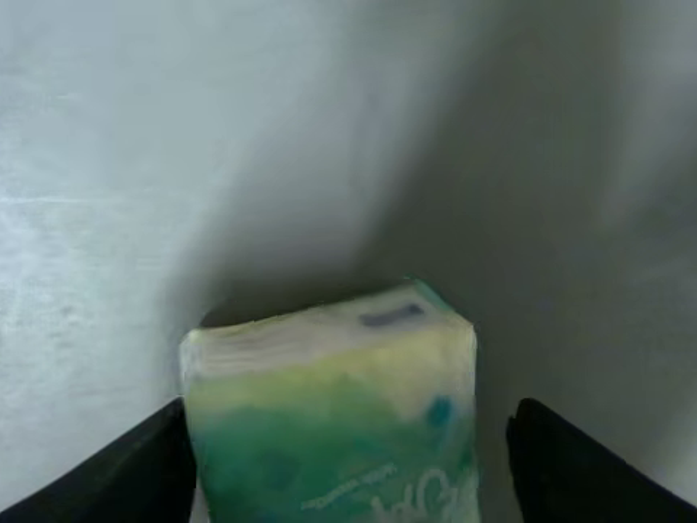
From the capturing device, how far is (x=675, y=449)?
14.0cm

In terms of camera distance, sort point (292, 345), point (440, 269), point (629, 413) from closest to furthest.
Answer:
1. point (292, 345)
2. point (440, 269)
3. point (629, 413)

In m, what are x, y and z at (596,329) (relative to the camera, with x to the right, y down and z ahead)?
(0.065, 0.018, 0.123)

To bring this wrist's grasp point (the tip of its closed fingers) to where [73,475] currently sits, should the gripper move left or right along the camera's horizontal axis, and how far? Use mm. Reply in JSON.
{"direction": "left", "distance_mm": 39}

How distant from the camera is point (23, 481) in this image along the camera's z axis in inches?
3.76

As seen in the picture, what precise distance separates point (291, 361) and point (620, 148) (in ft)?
0.31

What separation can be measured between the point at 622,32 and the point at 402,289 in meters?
0.08

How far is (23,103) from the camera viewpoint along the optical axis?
8.2 cm

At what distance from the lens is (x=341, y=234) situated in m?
0.10

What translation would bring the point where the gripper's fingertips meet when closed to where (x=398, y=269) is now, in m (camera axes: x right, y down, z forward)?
(0.012, -0.032, 0.011)

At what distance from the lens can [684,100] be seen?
116 mm

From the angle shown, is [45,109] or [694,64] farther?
[694,64]

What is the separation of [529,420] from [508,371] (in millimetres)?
36

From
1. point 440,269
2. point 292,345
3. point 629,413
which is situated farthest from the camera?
point 629,413

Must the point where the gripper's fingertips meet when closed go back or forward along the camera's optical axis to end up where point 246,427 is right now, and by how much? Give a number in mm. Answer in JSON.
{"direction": "back", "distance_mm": 22}

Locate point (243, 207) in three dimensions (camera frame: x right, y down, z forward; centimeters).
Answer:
(-2.1, -1.1, 9.5)

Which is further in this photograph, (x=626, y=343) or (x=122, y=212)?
(x=626, y=343)

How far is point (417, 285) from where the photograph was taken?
0.10 meters

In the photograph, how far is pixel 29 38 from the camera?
0.265ft

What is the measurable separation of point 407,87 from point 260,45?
3.1 centimetres

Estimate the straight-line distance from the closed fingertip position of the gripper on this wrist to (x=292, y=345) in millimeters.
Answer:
26

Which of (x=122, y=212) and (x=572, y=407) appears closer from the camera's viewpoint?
(x=122, y=212)

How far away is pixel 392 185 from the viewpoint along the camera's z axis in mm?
102

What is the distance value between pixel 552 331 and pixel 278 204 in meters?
0.08

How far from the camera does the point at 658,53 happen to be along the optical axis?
11.2 cm

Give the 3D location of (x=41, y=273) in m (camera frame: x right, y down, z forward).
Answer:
(-0.058, 0.002, 0.088)
